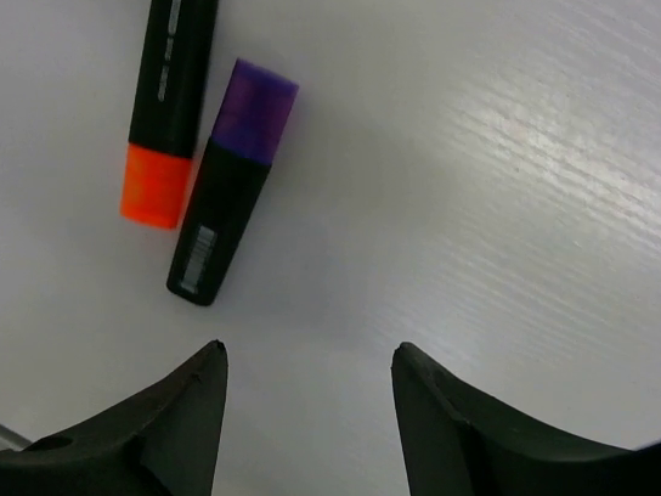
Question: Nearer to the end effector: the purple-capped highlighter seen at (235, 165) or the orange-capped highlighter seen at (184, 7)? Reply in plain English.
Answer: I'd say the purple-capped highlighter.

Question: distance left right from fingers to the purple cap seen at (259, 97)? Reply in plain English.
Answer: 0.7 inches left, approximately.

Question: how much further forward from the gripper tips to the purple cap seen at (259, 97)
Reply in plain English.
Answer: Approximately 3.5 inches.

